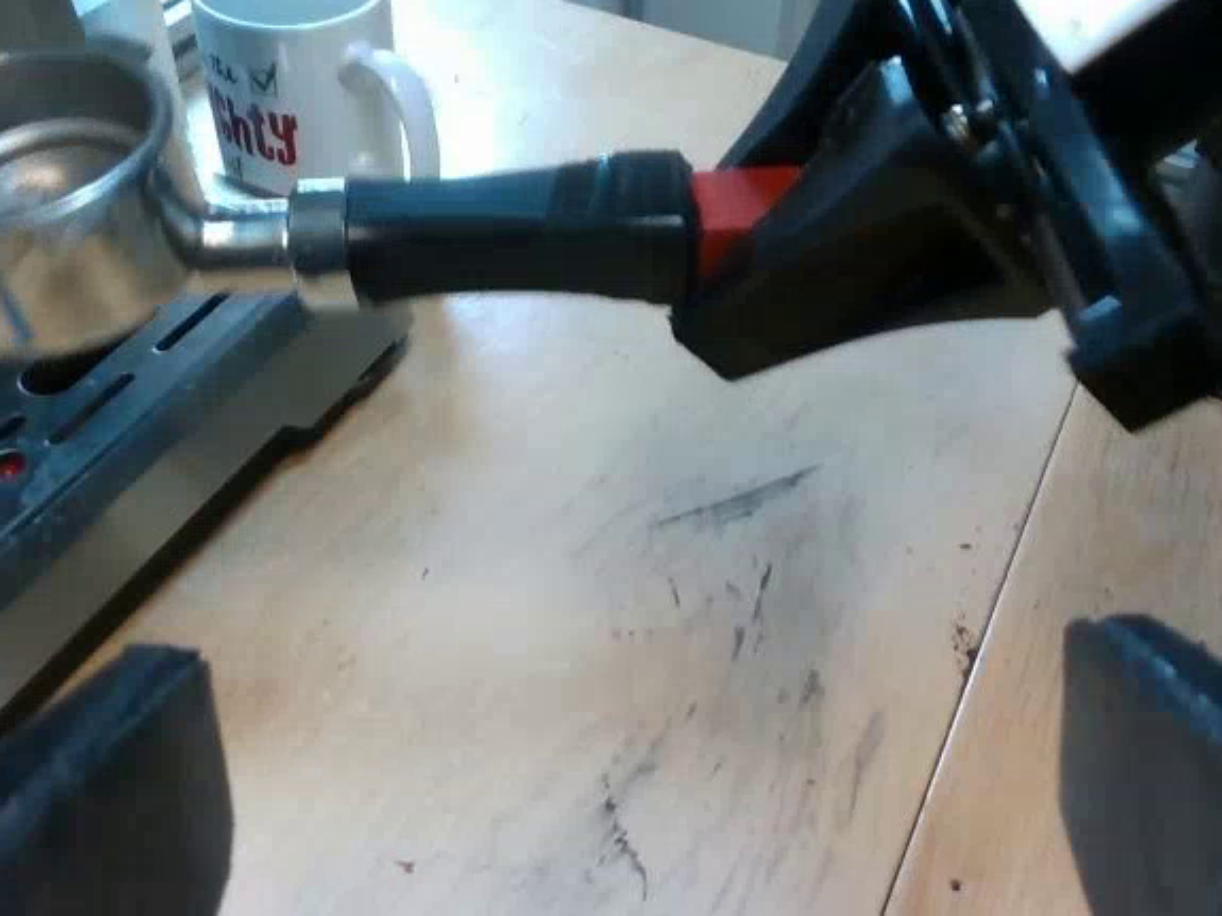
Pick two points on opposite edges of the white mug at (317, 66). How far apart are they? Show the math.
Real size ≈ 8.1 cm
Endpoints: (209, 90), (392, 51)
Size in pixels = sqrt((392 - 209)^2 + (90 - 51)^2) = 187 px
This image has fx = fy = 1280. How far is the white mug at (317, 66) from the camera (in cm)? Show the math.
Depth = focal length * real size / size in pixels = 1280 * 8.1 / 187 = 55.4 cm
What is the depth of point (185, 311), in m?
0.442
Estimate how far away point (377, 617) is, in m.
0.424
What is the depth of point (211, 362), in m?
0.425
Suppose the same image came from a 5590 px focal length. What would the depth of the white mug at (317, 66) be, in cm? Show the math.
Depth = focal length * real size / size in pixels = 5590 * 8.1 / 187 = 242.1 cm
